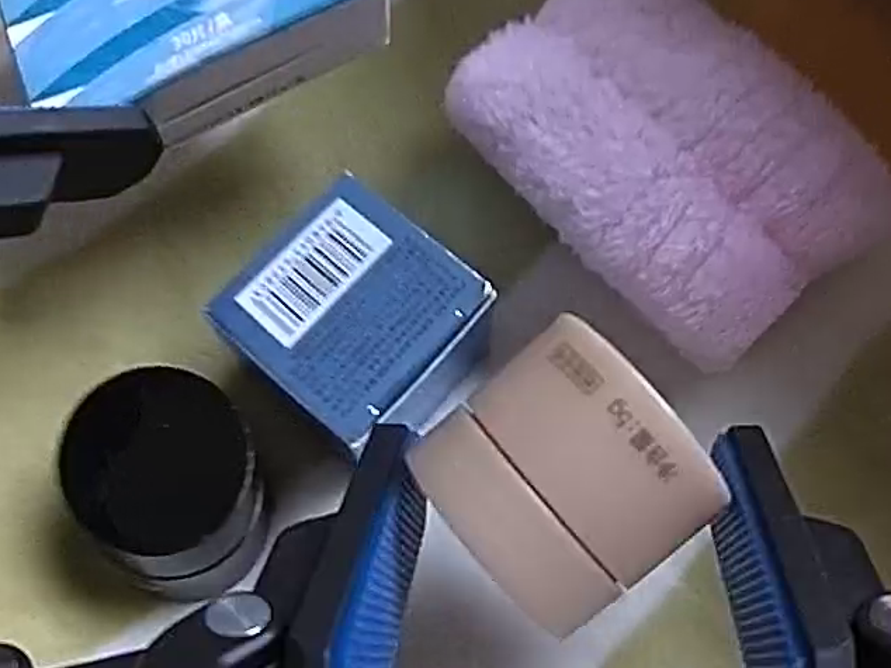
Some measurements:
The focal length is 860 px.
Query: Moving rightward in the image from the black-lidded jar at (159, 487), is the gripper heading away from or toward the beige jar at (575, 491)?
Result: toward
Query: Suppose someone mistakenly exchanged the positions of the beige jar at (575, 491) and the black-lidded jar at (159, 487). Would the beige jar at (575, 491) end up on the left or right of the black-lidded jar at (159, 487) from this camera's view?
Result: left
